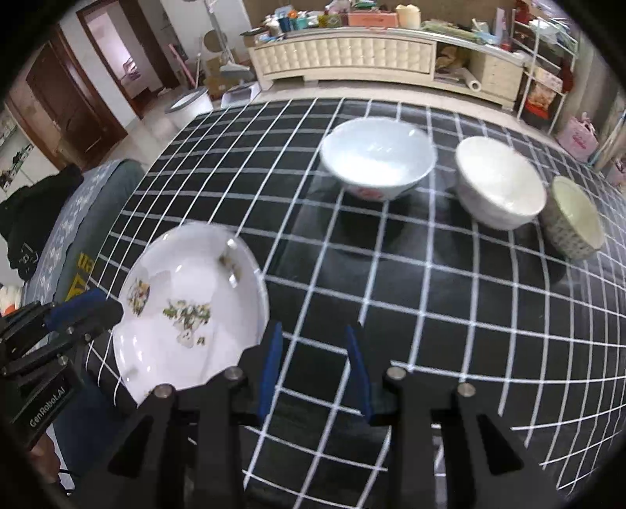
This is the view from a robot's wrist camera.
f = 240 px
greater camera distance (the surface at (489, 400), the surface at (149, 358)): the surface at (149, 358)
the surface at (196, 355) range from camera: 17.9 centimeters
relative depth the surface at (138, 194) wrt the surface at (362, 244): 13.0 centimeters
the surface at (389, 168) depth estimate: 24.8 centimeters
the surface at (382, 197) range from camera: 20.8 centimeters
